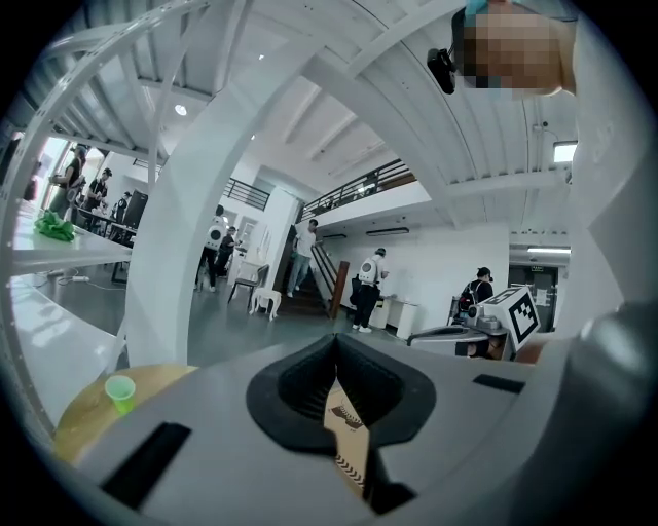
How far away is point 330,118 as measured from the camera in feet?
12.764

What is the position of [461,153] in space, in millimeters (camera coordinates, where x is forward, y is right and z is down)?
(1336, 1580, -1296)

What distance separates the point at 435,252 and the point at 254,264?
12.394 ft

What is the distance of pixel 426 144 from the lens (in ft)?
4.702

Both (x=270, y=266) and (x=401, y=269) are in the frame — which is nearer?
(x=270, y=266)

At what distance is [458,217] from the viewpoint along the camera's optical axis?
240.6 cm

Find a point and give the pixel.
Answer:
(336, 345)

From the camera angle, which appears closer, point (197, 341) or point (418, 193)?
point (197, 341)

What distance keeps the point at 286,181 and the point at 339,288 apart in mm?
4735

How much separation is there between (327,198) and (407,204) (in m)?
3.009

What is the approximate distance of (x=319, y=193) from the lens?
633.3 cm

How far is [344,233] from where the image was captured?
5112 mm

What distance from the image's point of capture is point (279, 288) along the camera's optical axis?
267.7 centimetres

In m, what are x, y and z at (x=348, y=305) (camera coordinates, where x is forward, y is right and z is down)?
(4.377, 0.477, 1.346)

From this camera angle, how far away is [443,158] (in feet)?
5.019

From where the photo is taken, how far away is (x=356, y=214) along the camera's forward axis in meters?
3.556

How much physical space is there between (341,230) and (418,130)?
12.490 feet

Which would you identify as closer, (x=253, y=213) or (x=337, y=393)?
(x=337, y=393)
